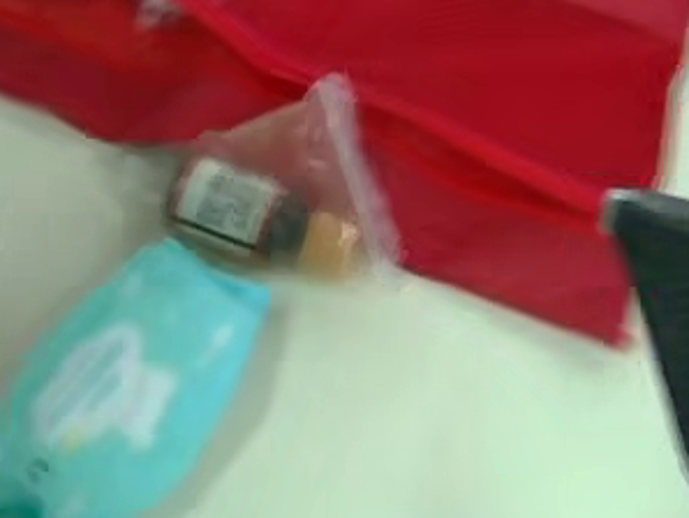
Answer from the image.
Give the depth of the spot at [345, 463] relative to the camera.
263 mm.
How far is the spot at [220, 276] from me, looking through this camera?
272 mm.
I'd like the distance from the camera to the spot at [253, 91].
324 mm.
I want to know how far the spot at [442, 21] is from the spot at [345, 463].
187 mm.
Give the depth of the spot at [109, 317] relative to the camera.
255 mm.
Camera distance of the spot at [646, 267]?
100 mm.
